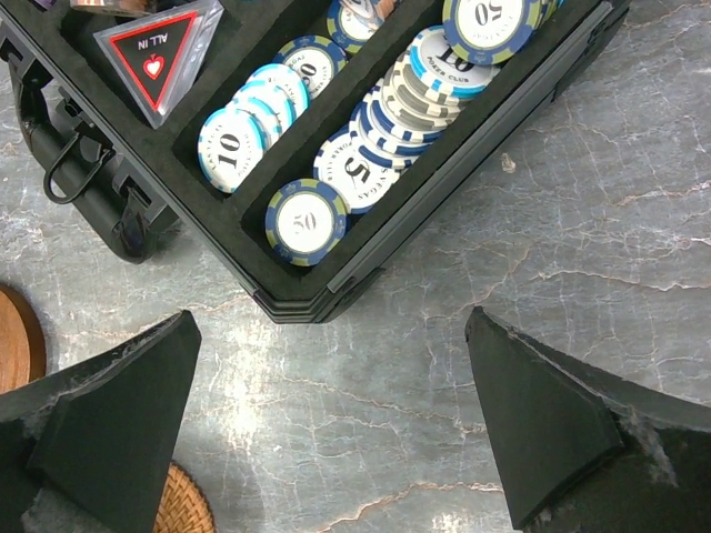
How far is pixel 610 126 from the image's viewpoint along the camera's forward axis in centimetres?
23.2

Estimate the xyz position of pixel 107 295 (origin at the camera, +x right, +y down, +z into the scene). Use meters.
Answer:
(-0.151, 0.018, 0.284)

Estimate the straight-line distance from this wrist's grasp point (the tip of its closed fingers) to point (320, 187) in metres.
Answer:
0.085

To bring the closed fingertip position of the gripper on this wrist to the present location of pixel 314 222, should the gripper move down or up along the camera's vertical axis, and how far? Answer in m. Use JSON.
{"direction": "up", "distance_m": 0.037}

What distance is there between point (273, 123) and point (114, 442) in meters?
0.164

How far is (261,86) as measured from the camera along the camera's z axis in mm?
225

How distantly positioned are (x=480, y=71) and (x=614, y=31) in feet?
0.215

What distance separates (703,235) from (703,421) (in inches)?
7.53

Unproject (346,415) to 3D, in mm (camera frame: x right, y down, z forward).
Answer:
(-5, 77, 246)

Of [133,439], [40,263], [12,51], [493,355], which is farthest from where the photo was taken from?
[40,263]

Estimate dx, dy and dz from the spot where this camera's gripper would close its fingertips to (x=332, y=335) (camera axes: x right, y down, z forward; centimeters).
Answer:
(-0.5, 1.9, 10.2)

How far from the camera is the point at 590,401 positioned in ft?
0.265

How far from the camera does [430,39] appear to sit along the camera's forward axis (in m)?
0.207

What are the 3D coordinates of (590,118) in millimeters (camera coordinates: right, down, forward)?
(113, -71, 235)

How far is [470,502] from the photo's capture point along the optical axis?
22.9cm

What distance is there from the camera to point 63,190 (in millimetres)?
276

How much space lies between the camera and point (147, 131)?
0.228m

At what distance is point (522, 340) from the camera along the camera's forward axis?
0.377ft

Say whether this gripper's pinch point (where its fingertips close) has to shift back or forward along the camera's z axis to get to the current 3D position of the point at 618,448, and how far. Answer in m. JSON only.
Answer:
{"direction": "back", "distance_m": 0.078}

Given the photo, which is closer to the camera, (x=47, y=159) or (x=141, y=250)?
(x=141, y=250)

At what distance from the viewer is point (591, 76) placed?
0.236m

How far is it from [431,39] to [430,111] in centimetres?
3.3

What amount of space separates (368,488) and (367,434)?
0.026 metres

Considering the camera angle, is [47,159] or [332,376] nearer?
[332,376]

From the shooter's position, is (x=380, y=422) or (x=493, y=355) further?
(x=380, y=422)

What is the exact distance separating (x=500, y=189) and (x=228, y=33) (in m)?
0.155

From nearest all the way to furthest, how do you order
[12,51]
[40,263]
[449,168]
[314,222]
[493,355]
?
[493,355] < [449,168] < [314,222] < [12,51] < [40,263]
